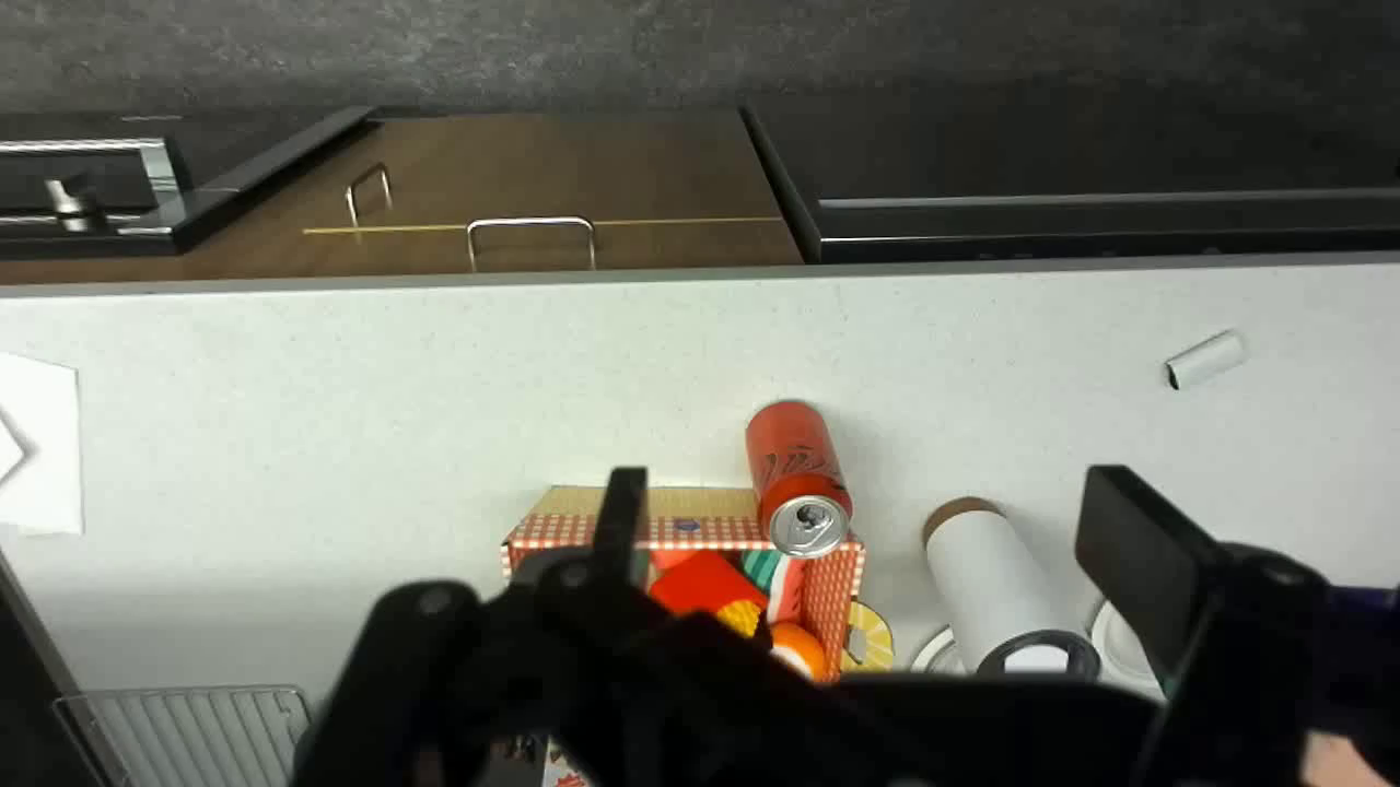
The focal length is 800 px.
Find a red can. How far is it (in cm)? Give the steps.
Pixel: (800, 484)
Opposite edges: (756, 493), (838, 465)
Size in the image = √((838 - 756)² + (493 - 465)²) = 87 px
Actual size ≈ 6.0 cm
Distance from the camera = focal length · actual size / size in the image = 800 · 6.0 / 87 = 55.2 cm
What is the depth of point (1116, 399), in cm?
64.0
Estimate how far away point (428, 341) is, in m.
0.595
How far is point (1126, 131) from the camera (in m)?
0.940
